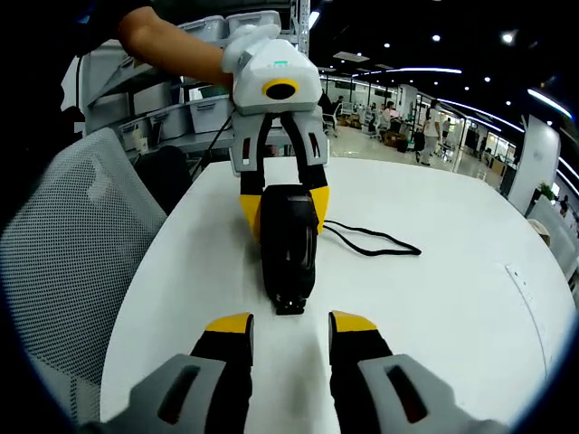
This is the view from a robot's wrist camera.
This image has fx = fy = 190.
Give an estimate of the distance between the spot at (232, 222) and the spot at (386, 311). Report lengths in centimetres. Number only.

22.3

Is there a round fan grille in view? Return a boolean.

False

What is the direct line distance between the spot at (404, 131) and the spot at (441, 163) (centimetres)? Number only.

124.2

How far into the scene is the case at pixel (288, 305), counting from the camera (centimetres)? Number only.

15.1

